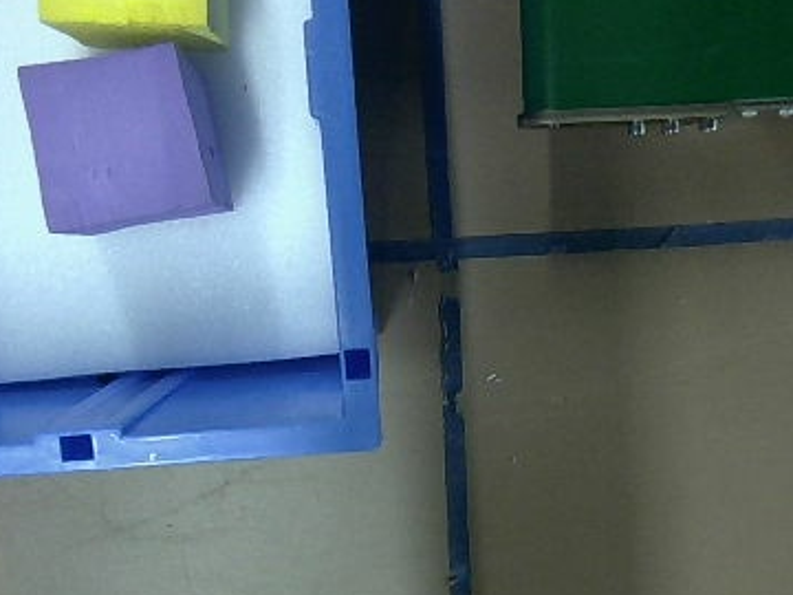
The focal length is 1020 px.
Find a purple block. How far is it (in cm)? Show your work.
Pixel: (122, 122)
Endpoints: (110, 56), (139, 223)
Size in pixels = √((139 − 110)² + (223 − 56)²) = 169 px
Actual size ≈ 6.0 cm
Depth = focal length × actual size ÷ size in pixels = 1020 × 6.0 ÷ 169 = 36.2 cm
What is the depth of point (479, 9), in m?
0.45
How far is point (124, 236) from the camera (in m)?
0.43
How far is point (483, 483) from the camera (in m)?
0.49
